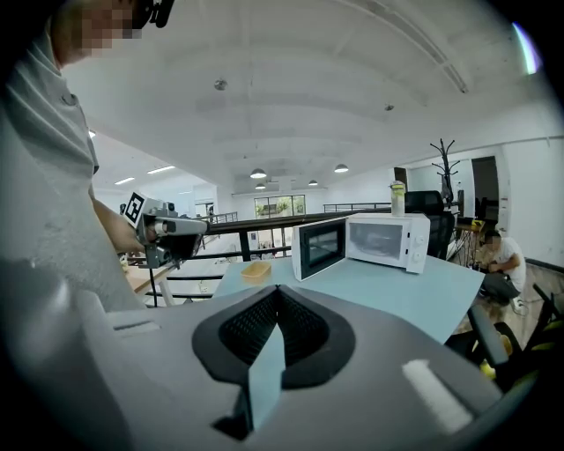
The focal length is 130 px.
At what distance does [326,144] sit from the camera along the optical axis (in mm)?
4750

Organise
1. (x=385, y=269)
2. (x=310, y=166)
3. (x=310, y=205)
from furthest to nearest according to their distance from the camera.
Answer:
1. (x=310, y=205)
2. (x=310, y=166)
3. (x=385, y=269)

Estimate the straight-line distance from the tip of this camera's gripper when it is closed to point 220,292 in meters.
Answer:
0.553

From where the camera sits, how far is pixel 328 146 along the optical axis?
498.1 centimetres

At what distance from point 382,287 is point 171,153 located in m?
3.485

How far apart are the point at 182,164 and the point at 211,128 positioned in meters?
1.528

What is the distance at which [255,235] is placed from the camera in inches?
330.93

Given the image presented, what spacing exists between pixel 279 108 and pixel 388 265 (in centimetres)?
392.4

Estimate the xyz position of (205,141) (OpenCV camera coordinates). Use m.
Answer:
(-2.235, -2.439, 3.472)

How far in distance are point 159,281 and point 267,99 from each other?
3.781 meters

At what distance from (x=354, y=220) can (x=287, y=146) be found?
5.069 m

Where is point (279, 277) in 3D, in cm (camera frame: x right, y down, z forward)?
(0.7, 28.5, 64.0)

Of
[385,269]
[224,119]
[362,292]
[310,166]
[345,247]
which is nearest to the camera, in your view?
[362,292]

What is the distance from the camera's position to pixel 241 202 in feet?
26.159

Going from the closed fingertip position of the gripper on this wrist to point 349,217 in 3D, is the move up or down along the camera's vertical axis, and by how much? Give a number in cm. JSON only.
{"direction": "up", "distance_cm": 7.2}

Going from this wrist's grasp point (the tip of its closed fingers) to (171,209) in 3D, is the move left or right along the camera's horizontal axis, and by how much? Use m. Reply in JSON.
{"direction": "left", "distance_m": 0.240}

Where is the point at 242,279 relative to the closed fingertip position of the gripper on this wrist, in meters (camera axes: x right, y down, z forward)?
(-0.167, 0.238, 0.505)

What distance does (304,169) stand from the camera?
23.638 ft

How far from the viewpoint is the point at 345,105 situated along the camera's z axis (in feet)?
8.730

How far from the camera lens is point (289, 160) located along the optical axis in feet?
19.971

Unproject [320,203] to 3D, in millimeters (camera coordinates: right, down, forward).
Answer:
(2681, -1058, 8281)

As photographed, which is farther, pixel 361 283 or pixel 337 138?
pixel 337 138

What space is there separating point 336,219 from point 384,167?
504.8 centimetres

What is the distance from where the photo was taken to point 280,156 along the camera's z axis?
532.8 centimetres

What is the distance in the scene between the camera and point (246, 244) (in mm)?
948

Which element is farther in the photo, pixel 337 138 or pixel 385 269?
pixel 337 138
